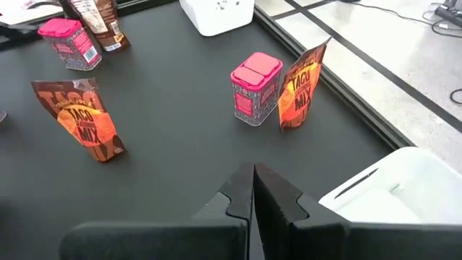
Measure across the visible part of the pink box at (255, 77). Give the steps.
True size ≈ 10.2 cm
Opposite edges: (249, 123), (259, 52)
Size in pixels = √((259 - 249)² + (123 - 52)²) = 72 px
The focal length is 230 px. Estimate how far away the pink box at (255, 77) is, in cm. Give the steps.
Distance = focal length × true size / size in pixels = 230 × 10.2 / 72 = 32.6 cm
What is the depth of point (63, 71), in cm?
46.9
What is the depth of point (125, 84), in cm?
43.3
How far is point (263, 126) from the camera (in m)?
0.354
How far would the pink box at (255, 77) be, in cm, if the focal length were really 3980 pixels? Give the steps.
Distance = focal length × true size / size in pixels = 3980 × 10.2 / 72 = 563.8 cm
